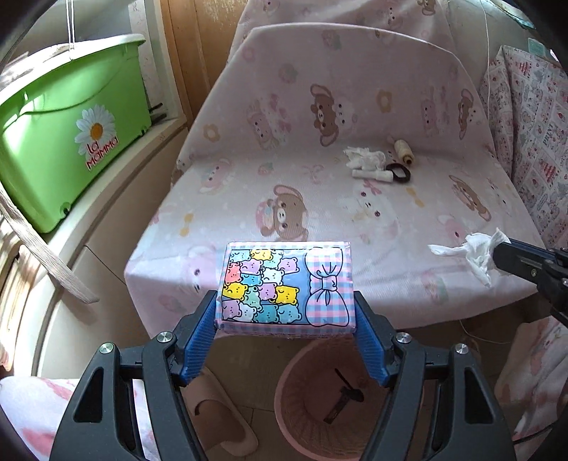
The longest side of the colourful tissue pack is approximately 69 mm.
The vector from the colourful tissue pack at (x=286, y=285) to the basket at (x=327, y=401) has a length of 471 mm.
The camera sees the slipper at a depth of 328 mm.
